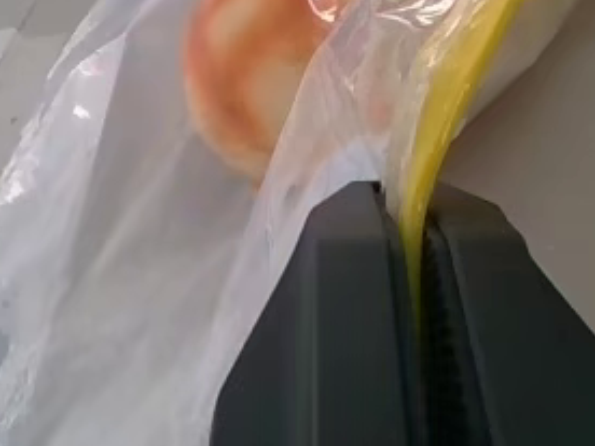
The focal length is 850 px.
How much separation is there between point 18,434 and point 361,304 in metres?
0.14

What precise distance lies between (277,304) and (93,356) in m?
0.12

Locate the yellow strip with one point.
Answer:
(486, 48)

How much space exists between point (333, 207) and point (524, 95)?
10.8cm

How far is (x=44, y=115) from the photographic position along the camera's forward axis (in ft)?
0.79

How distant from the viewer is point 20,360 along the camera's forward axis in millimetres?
192

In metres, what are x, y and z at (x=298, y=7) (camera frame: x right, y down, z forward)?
(0.000, -0.048, 0.186)

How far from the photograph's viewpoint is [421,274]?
3.16 inches

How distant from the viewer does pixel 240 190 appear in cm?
18.9

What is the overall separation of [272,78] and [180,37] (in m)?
0.05

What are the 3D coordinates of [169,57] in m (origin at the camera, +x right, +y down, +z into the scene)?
(-0.033, -0.043, 0.218)

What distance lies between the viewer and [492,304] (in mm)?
70

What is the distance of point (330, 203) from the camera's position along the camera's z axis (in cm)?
8.5

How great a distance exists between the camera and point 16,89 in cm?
27.4

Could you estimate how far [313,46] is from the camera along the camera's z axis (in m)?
0.18
